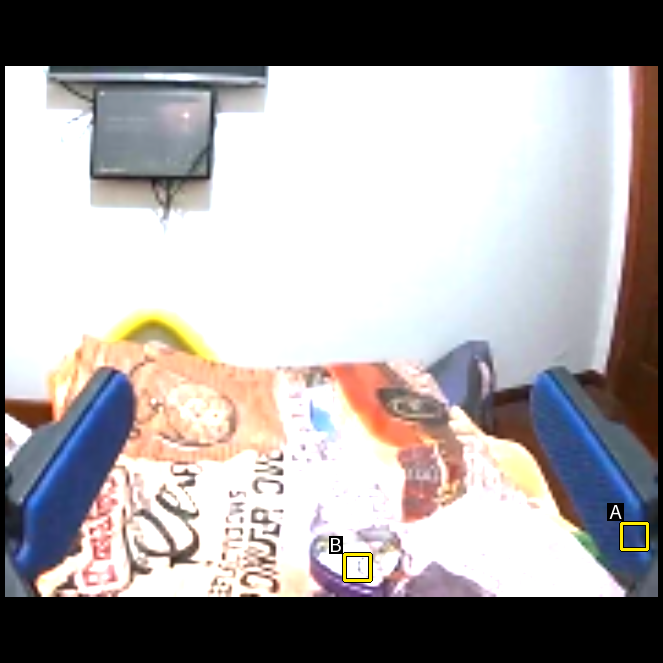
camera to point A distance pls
I'd say 2.7 inches.
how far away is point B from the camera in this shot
Somewhere near 18.9 inches.
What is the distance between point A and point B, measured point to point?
I'd say 18.3 inches.
